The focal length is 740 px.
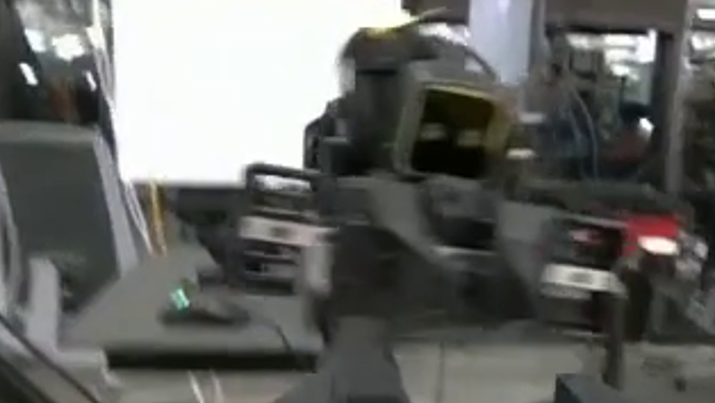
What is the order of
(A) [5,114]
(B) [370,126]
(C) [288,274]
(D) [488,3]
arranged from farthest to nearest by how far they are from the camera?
(A) [5,114] → (D) [488,3] → (B) [370,126] → (C) [288,274]

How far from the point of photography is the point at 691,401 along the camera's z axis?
3.144m

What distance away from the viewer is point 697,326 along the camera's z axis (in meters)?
3.293

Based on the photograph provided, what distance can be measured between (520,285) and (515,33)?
894mm

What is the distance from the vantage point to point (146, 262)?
144.1 cm

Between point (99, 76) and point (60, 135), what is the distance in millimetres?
1307

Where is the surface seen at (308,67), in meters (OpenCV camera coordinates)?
(-0.201, -0.561, 3.197)

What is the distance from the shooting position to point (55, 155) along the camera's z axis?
2.094 meters

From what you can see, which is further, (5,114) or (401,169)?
(5,114)

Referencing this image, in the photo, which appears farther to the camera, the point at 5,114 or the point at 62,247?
the point at 5,114

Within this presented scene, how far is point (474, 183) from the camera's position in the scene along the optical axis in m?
0.351

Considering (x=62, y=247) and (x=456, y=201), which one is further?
(x=62, y=247)

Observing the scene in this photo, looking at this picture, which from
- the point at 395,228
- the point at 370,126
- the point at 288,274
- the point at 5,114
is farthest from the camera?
the point at 5,114

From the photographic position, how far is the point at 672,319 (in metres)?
3.301

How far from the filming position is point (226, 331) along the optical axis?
103.3cm

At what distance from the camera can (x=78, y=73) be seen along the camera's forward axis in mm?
3324

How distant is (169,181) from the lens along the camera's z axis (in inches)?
127.95

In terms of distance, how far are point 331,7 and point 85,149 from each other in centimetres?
145.9

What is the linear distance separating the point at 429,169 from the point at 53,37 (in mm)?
3300

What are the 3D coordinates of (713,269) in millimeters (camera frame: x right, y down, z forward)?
(1079, 206, 2169)

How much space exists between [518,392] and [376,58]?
114.16 inches

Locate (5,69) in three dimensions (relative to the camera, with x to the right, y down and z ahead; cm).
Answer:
(-152.7, -56.7, 332.4)

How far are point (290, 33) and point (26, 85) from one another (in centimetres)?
120.1
